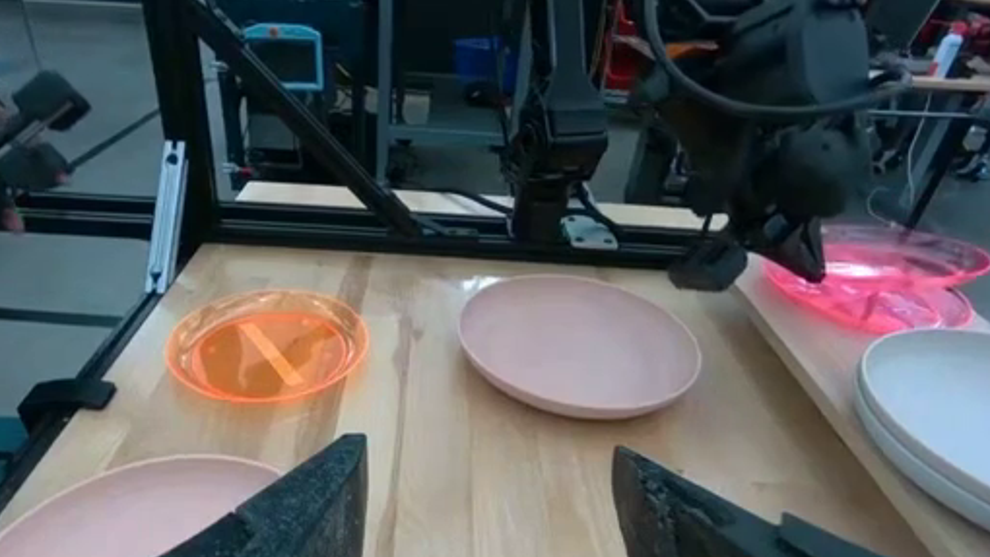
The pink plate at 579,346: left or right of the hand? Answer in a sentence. I'm going with right.
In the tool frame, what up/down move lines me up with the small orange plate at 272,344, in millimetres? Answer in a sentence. Move the gripper 118 millimeters down.
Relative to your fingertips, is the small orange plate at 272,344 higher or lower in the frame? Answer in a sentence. In the frame, the small orange plate at 272,344 appears higher than the fingertips.
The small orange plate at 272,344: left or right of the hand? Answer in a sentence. I'm going with left.
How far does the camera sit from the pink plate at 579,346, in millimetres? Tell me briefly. About 531 millimeters.
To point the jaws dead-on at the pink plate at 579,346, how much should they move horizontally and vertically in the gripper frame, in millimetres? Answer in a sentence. It's 124 millimeters right and 127 millimeters down.
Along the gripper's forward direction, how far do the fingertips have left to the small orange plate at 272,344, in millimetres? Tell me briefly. 382 millimeters from the fingertips.
